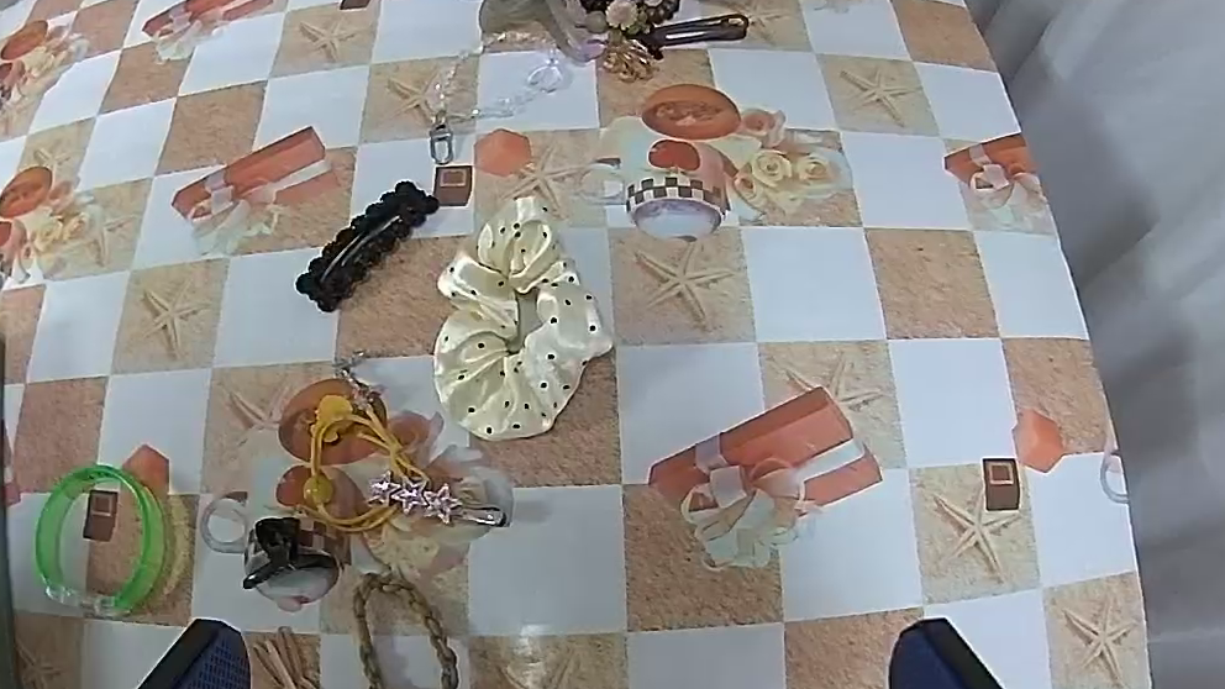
barrette position in the image: (366, 247)
estimated depth of the tablecloth @ (835, 311): 35.1 centimetres
scrunchie in view: true
